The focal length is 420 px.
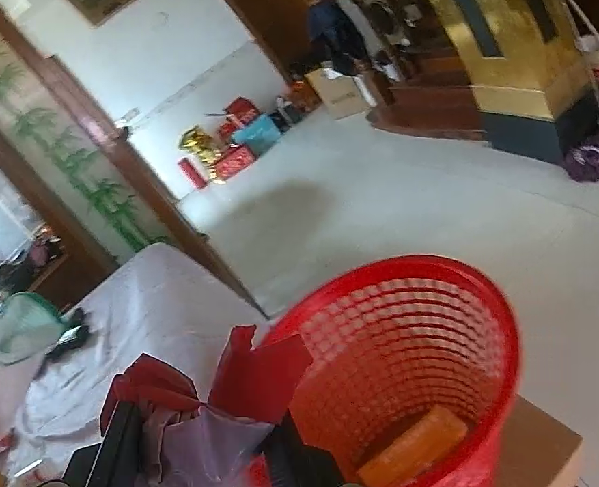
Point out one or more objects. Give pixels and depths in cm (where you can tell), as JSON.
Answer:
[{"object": "orange packet", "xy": [412, 445], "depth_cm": 35.0}, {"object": "red mesh basket", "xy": [412, 365]}, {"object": "crumpled red wrapper", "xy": [206, 405]}]

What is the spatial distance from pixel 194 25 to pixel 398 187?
3302 millimetres

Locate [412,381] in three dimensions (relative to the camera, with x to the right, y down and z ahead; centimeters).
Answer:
(11.3, 12.6, 37.8)

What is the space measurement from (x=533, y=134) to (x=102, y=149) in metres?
1.72

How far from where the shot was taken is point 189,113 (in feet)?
14.34

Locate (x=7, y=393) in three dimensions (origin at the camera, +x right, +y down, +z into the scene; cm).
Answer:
(-12.7, 6.5, 14.4)

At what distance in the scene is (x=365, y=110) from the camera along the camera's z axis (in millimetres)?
3407

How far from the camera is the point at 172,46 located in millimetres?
4121

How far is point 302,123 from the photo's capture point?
420.4 cm

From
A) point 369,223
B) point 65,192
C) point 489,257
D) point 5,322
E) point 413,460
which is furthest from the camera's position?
point 369,223

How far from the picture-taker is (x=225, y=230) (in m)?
3.10

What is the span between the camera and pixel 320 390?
0.35m

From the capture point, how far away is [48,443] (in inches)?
17.30

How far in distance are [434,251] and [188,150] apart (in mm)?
3317

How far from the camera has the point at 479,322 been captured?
0.925 feet

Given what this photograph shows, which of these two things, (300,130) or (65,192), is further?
(300,130)

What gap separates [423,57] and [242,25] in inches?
98.63

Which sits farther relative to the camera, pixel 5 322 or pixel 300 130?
pixel 300 130
